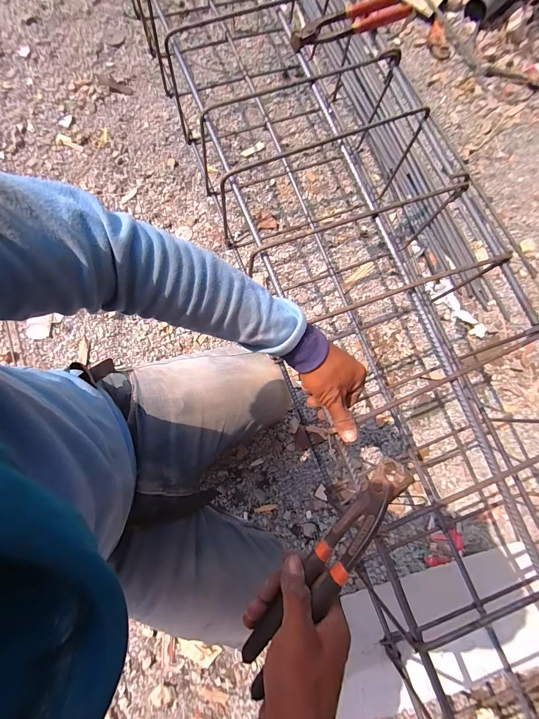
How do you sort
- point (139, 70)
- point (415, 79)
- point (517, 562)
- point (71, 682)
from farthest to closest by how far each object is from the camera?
point (415, 79), point (139, 70), point (517, 562), point (71, 682)

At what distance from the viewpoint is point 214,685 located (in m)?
0.668

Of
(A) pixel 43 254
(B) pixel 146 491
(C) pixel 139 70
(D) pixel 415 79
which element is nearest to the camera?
(A) pixel 43 254

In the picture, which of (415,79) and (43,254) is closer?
(43,254)

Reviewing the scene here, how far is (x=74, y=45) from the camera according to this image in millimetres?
865

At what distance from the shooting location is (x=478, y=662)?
1.775ft

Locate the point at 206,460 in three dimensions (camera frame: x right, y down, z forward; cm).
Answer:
(-11.1, 16.9, 50.8)

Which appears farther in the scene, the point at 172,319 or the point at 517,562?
the point at 517,562

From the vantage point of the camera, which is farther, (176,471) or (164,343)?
(164,343)

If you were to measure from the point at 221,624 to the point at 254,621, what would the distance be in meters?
0.221

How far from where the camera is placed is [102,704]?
127 millimetres

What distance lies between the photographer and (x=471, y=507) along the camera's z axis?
30.37 inches

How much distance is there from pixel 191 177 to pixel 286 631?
3.254 ft

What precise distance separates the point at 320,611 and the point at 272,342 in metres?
0.238

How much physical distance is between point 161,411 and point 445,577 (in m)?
0.720

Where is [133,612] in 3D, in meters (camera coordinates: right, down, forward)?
(-0.197, 0.357, 0.423)

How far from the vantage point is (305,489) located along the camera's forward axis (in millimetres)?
749

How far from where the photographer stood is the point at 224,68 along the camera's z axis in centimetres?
91.5

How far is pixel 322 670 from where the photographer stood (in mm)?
227

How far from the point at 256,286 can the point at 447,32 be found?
1.386 m

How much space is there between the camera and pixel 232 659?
68.3 centimetres

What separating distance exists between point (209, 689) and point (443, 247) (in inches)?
48.51

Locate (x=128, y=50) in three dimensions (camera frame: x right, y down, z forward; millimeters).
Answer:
(-447, -972, 885)
